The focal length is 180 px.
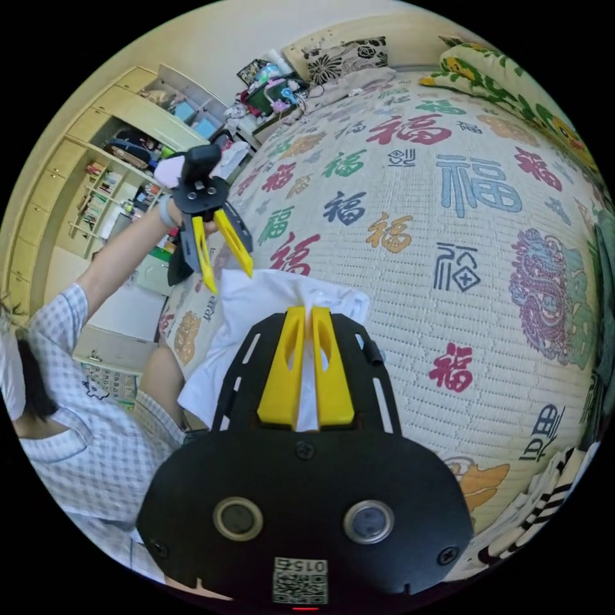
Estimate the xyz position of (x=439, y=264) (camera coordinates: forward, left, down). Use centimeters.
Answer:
(15.1, -13.3, -4.9)

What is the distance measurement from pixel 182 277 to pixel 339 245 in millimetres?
617

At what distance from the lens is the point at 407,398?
5.46 inches

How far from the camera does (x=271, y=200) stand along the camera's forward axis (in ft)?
1.247

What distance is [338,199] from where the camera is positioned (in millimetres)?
251

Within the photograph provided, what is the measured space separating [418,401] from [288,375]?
133 mm

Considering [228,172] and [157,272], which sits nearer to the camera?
[228,172]

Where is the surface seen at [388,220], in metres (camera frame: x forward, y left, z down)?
(0.194, -0.100, -0.114)

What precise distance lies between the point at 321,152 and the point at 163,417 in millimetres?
800

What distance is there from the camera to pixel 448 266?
0.145m

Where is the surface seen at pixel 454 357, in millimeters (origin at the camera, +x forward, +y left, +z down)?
(125, -129, 40)

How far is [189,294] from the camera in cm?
50.9

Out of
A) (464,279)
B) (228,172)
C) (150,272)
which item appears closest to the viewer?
(464,279)

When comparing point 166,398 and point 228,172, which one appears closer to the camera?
point 166,398

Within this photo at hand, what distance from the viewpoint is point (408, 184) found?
0.190 meters

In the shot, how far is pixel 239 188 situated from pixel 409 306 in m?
0.736

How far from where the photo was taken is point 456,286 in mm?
137

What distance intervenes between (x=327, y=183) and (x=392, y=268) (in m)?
0.219

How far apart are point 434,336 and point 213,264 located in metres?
0.516

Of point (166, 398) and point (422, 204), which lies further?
point (166, 398)

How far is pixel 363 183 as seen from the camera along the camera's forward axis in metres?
0.233

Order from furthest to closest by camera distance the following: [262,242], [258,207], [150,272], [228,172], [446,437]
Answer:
[150,272], [228,172], [258,207], [262,242], [446,437]

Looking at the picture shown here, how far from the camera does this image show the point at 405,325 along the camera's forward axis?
159mm
